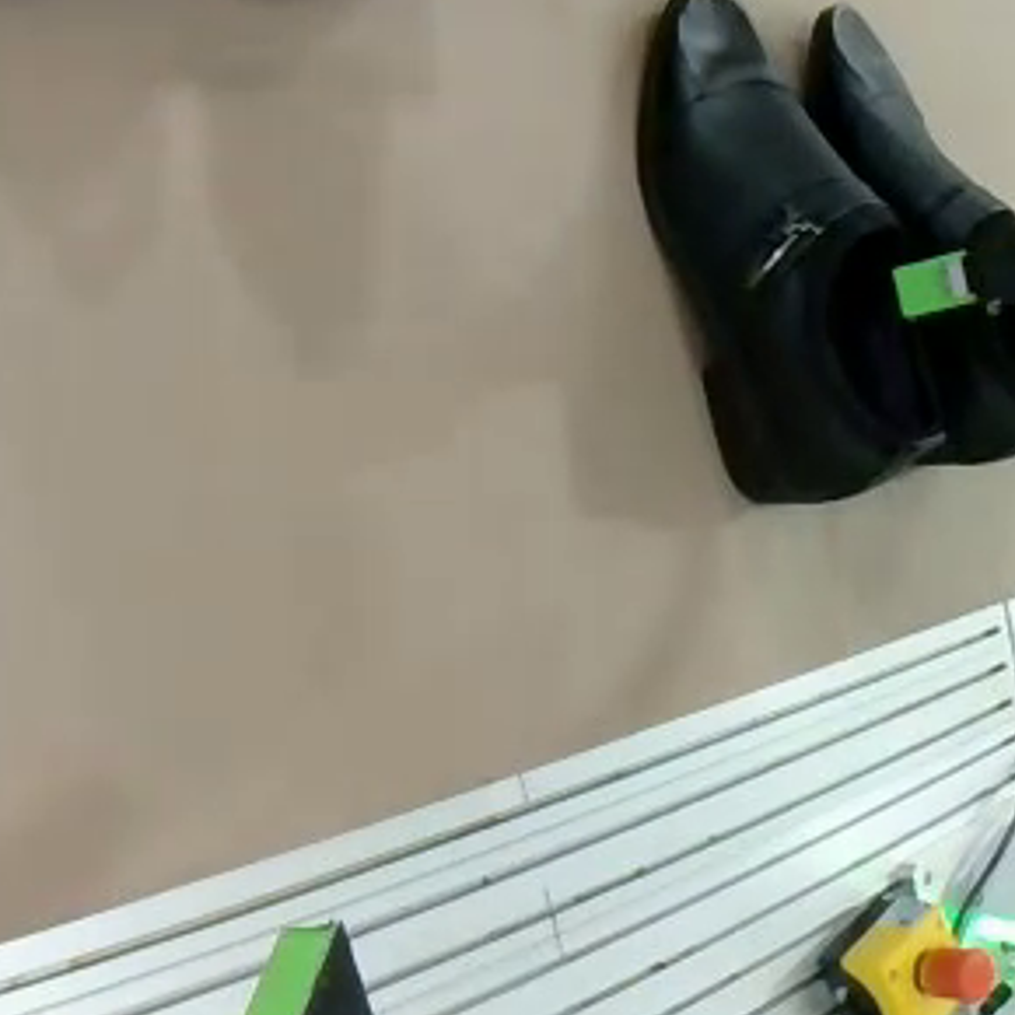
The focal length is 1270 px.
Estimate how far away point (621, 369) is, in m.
0.583
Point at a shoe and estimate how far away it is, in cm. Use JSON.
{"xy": [785, 250], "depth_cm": 56.4}
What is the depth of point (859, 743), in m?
0.873
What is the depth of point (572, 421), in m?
0.562
